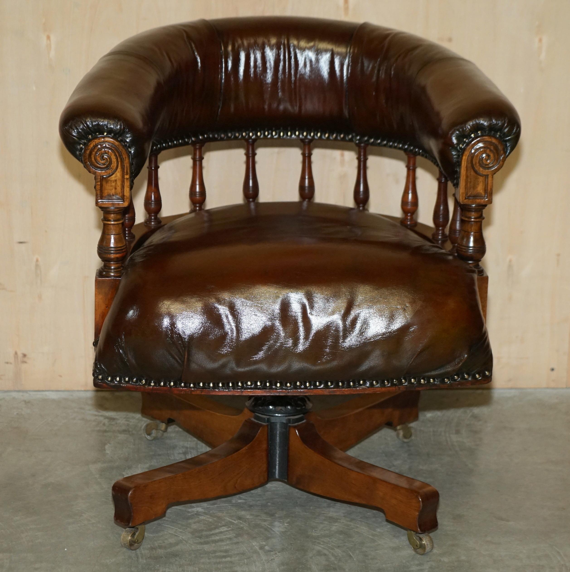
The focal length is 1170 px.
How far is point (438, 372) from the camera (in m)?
1.49
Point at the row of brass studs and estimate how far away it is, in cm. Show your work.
Pixel: (290, 383)
Endpoints: (96, 380), (488, 377)
Apparent size = √((488 − 96)² + (380 − 377)²) = 392 px
Actual size ≈ 49.5 cm
Depth = focal length × actual size / apparent size = 1170 × 49.5 / 392 = 147.7 cm
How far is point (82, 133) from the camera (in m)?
1.46
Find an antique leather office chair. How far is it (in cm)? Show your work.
Pixel: (288, 258)
Endpoints: (280, 478), (292, 18)
Apparent size = √((292 − 280)² + (478 − 18)²) = 460 px
Actual size ≈ 61.8 cm
Depth = focal length × actual size / apparent size = 1170 × 61.8 / 460 = 157.2 cm
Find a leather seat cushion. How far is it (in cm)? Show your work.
Pixel: (293, 299)
Endpoints: (115, 299), (478, 302)
Apparent size = √((478 − 115)² + (302 − 299)²) = 363 px
Actual size ≈ 45.7 cm
Depth = focal length × actual size / apparent size = 1170 × 45.7 / 363 = 147.3 cm
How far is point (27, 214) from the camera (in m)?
2.08
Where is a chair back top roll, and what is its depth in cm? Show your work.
Pixel: (286, 89)
Endpoints: (77, 89), (509, 102)
Apparent size = √((509 − 77)² + (102 − 89)²) = 432 px
Actual size ≈ 66.5 cm
Depth = focal length × actual size / apparent size = 1170 × 66.5 / 432 = 180.1 cm
